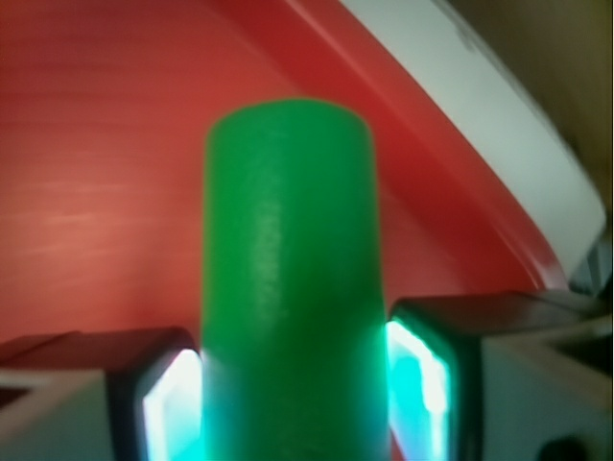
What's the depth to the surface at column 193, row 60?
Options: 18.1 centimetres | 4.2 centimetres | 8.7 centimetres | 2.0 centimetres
8.7 centimetres
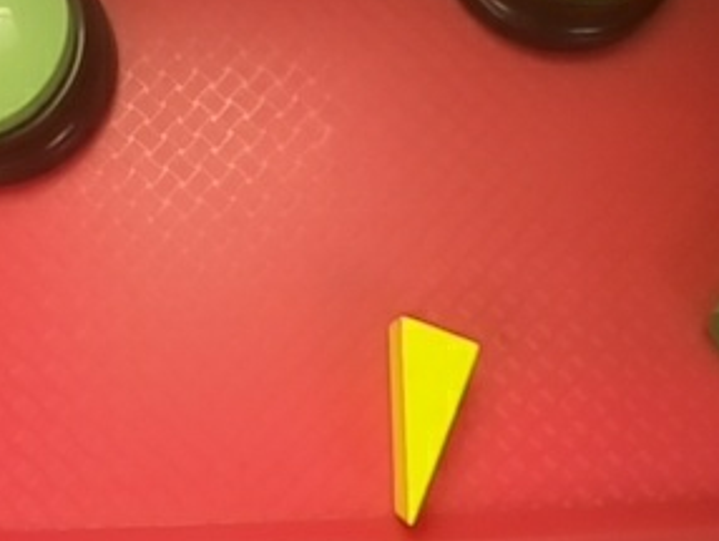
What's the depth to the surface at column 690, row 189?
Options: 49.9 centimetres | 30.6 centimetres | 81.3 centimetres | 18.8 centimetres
30.6 centimetres
